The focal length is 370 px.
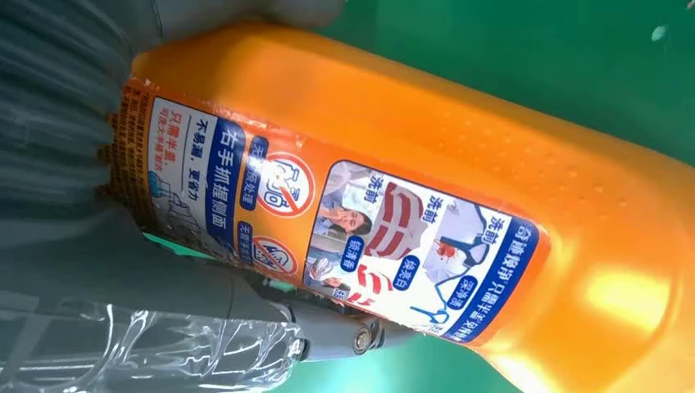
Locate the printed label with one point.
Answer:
(328, 237)

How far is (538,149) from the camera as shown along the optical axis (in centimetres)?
8.8

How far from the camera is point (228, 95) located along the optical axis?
0.303 ft

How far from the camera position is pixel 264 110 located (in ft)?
0.299
